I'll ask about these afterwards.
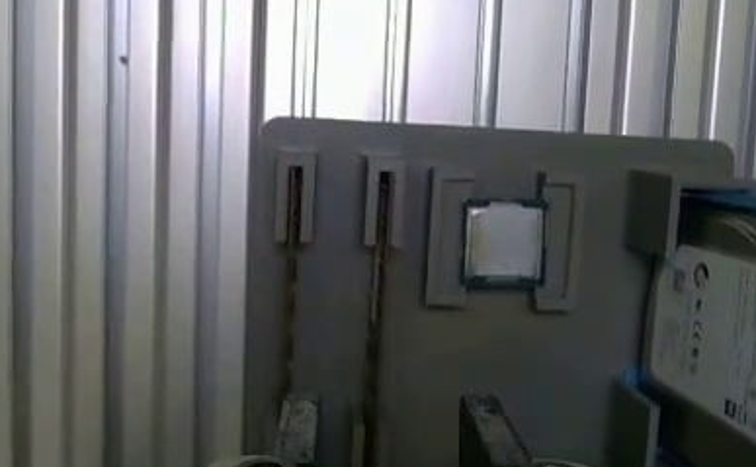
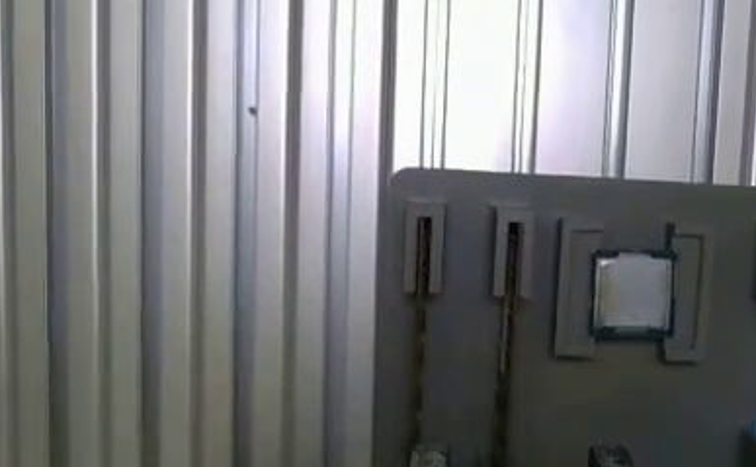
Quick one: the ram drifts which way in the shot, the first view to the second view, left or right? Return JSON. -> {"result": "right"}
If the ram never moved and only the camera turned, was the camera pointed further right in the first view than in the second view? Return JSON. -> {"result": "yes"}
